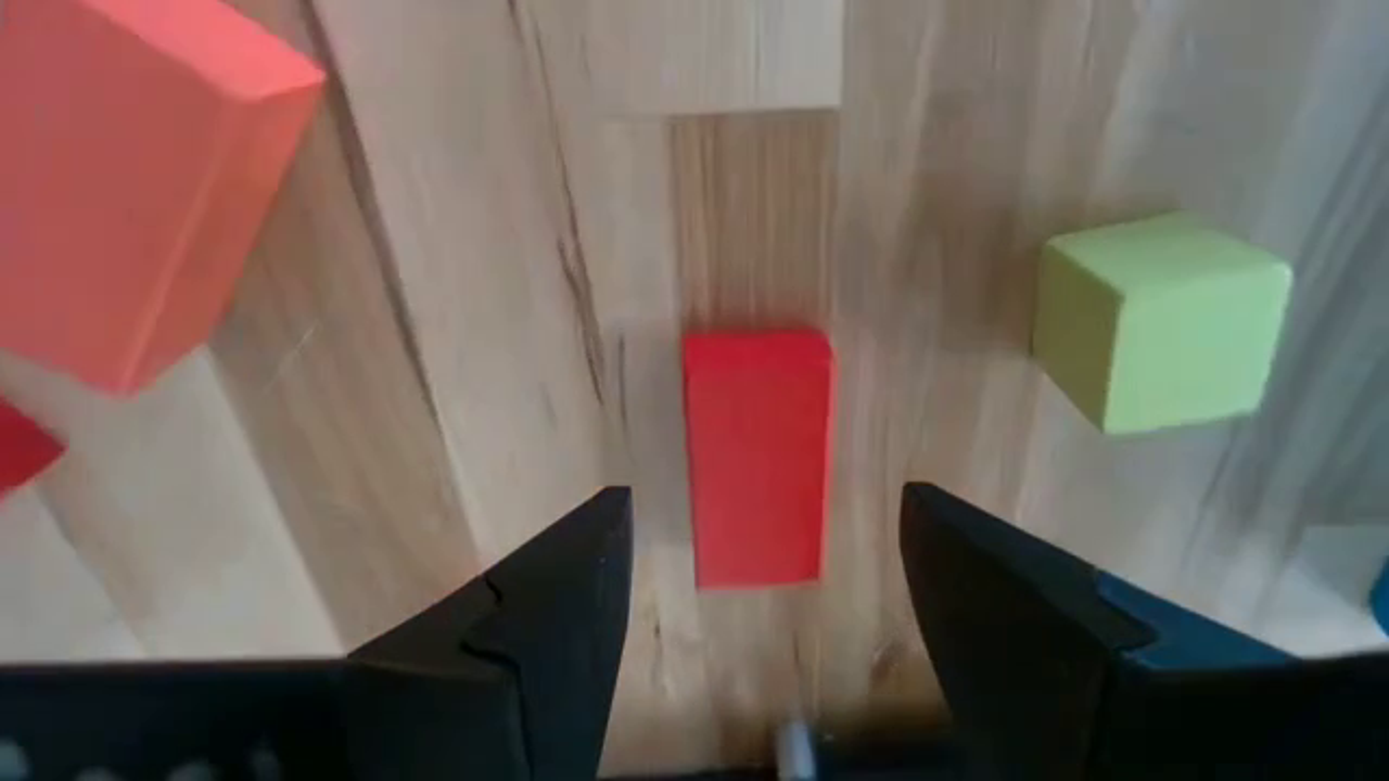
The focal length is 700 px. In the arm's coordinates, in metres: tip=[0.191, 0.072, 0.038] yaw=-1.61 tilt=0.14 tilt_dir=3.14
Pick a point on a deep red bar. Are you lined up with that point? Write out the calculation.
Deep red bar: pixel (758, 456)
Going straight down, the gripper lands at: (759, 390)
Offset right in the picture ≈ 0.001 m
Offset up in the picture ≈ -0.016 m
Picture right, in the arm's axes = (cos(yaw), sin(yaw)) = (cos(-1.61), sin(-1.61)) = (-0.039, -0.999)
Picture up, in the arm's axes = (-sin(yaw), cos(yaw)) = (0.999, -0.039)
Move = offset right · picture right + offset up · picture up = 0.001 · (-0.039, -0.999) + (-0.016) · (0.999, -0.039) = (-0.016, 0.000) m
Target = tip + move = (0.191, 0.072) + (-0.016, 0.000) = (0.175, 0.072) m
Distance to move = √((-0.016)² + 0.000²) = 0.016 m
Lined up (within 0.02 m)? 0.016 < 0.02, so yes
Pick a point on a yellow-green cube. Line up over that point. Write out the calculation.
Yellow-green cube: pixel (1160, 322)
Going straight down, the gripper lands at: (759, 390)
Offset right in the picture ≈ 0.068 m
Offset up in the picture ≈ 0.022 m
Picture right, in the arm's axes = (cos(yaw), sin(yaw)) = (cos(-1.61), sin(-1.61)) = (-0.039, -0.999)
Picture up, in the arm's axes = (-sin(yaw), cos(yaw)) = (0.999, -0.039)
Move = offset right · picture right + offset up · picture up = 0.068 · (-0.039, -0.999) + 0.022 · (0.999, -0.039) = (0.019, -0.069) m
Target = tip + move = (0.191, 0.072) + (0.019, -0.069) = (0.210, 0.003) m
Distance to move = √(0.019² + (-0.069)²) = 0.072 m
Lined up before the move (within 0.02 m)? 0.072 ≥ 0.02, so no
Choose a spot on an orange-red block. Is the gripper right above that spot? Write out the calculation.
Orange-red block: pixel (131, 176)
Going straight down, the gripper lands at: (759, 390)
Offset right in the picture ≈ -0.095 m
Offset up in the picture ≈ 0.048 m
Picture right, in the arm's axes = (cos(yaw), sin(yaw)) = (cos(-1.61), sin(-1.61)) = (-0.039, -0.999)
Picture up, in the arm's axes = (-sin(yaw), cos(yaw)) = (0.999, -0.039)
Move = offset right · picture right + offset up · picture up = -0.095 · (-0.039, -0.999) + 0.048 · (0.999, -0.039) = (0.052, 0.093) m
Target = tip + move = (0.191, 0.072) + (0.052, 0.093) = (0.243, 0.165) m
Distance to move = √(0.052² + 0.093²) = 0.107 m
Lined up (within 0.02 m)? 0.107 ≥ 0.02, so no
